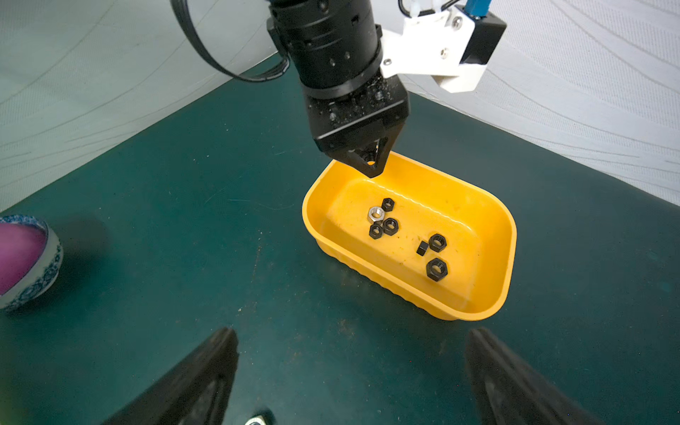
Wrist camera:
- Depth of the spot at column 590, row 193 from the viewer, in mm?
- The spot at column 590, row 193 sits about 415 mm away.
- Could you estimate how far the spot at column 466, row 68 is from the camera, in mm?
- About 188 mm.
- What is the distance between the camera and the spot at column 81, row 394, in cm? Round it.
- 24 cm from the camera.
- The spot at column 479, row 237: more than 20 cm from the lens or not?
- Yes.
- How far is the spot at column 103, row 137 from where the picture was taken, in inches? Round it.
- 17 in, roughly.
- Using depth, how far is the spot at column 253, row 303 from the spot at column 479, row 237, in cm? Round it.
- ~32 cm
